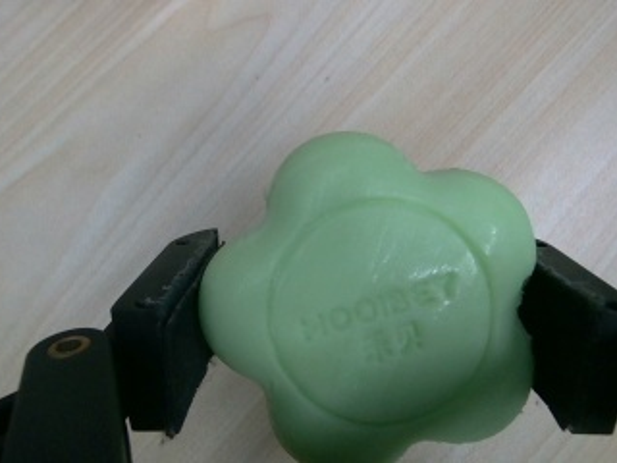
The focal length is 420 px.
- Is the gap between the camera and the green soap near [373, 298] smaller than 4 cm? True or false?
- false
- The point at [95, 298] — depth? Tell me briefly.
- The point at [95, 298] sits 14.8 cm from the camera.
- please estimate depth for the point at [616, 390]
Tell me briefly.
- The depth of the point at [616, 390] is 6.8 cm.
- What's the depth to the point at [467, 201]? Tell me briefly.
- The point at [467, 201] is at a depth of 7.5 cm.
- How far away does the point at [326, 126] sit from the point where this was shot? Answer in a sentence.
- By my estimate, the point at [326, 126] is 15.1 cm from the camera.
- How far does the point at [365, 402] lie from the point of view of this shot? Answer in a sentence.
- From the viewpoint of this photo, the point at [365, 402] is 7.4 cm away.
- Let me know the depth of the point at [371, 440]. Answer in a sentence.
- The point at [371, 440] has a depth from the camera of 7.6 cm.
